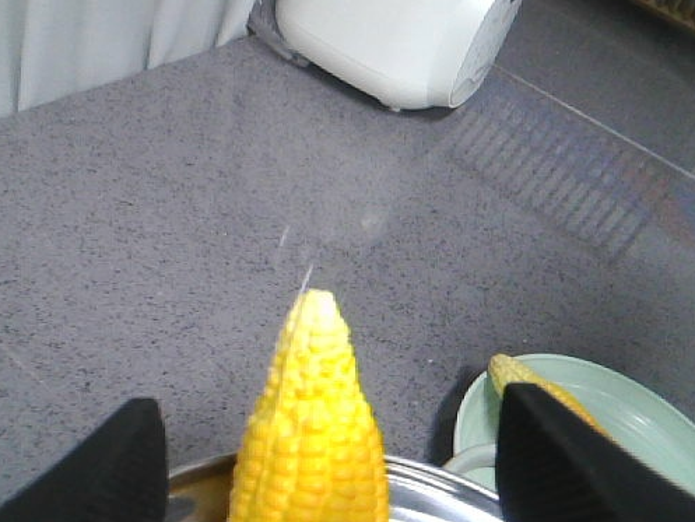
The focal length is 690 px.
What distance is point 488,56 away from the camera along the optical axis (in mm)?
662

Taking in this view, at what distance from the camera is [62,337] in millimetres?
348

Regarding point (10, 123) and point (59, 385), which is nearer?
point (59, 385)

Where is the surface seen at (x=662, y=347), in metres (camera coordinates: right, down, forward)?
(0.233, 0.064, 0.523)

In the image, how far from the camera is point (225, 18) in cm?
61.4

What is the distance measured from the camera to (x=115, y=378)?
341 millimetres

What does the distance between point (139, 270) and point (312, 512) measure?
268mm

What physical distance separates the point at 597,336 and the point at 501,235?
10.8 cm

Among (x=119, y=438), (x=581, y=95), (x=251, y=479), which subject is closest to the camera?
(x=119, y=438)

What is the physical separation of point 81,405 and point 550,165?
502 mm

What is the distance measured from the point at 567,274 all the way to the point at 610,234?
99mm

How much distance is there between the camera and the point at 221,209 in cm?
46.4

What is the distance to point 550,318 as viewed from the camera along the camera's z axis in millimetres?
503

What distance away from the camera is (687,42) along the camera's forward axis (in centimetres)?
110.4

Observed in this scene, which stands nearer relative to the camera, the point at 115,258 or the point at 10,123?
the point at 115,258

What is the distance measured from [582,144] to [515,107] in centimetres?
8.0

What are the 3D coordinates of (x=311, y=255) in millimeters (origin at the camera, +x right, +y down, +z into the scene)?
(-25, -4, 462)

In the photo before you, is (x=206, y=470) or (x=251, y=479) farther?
(x=206, y=470)

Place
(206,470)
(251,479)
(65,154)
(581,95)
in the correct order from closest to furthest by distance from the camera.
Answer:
1. (251,479)
2. (206,470)
3. (65,154)
4. (581,95)

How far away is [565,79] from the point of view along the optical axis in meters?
0.844

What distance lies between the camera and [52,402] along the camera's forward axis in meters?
0.321

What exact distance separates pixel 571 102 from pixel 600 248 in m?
0.270

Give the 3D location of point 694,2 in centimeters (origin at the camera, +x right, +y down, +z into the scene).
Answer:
(49.9, -37.3, 101.8)
